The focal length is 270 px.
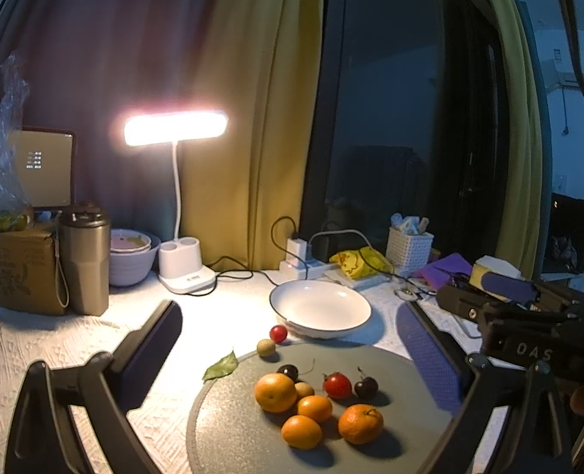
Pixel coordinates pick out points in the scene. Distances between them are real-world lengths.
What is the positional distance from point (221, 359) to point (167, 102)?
0.470 metres

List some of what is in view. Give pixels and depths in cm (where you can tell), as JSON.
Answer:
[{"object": "cardboard box", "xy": [1, 266]}, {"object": "small green fruit", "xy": [265, 346], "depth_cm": 32.1}, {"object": "steel tumbler", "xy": [84, 258], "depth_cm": 28.2}, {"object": "small green-brown fruit", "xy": [304, 389], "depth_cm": 25.2}, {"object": "red cherry tomato", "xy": [337, 385], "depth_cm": 25.7}, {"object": "lit desk lamp", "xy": [186, 270], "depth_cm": 49.7}]

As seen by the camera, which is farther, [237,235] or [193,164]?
[237,235]

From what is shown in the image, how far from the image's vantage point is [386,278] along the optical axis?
61.8 centimetres

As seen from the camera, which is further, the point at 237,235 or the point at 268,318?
the point at 237,235

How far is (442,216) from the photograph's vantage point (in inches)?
43.34

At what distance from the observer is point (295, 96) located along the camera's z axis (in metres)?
0.486

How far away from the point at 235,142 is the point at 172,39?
274 mm

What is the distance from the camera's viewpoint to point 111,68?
0.353 meters

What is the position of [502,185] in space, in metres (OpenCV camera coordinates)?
(0.901, -0.213, 0.848)

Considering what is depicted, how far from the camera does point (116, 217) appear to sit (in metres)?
0.484

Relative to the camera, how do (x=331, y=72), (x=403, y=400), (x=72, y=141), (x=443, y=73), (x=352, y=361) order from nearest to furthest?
(x=403, y=400) < (x=352, y=361) < (x=72, y=141) < (x=331, y=72) < (x=443, y=73)

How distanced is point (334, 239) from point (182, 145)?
0.404 meters

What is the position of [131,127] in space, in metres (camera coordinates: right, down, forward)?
(-0.213, -0.145, 0.282)

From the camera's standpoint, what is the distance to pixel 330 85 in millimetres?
609

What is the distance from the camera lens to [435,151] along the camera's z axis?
3.270 feet

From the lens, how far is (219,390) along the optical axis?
10.00 inches

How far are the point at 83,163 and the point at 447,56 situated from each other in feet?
5.012
